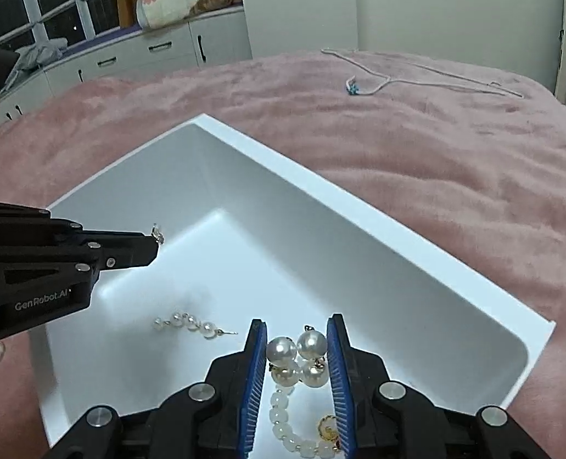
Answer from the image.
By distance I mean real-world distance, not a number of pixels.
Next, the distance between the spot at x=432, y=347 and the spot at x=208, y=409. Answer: 11.8 cm
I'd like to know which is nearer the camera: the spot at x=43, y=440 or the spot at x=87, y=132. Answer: the spot at x=43, y=440
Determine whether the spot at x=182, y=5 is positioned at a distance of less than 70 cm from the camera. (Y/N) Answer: N
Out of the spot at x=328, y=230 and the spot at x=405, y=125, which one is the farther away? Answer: the spot at x=405, y=125
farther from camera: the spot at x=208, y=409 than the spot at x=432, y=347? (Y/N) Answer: N
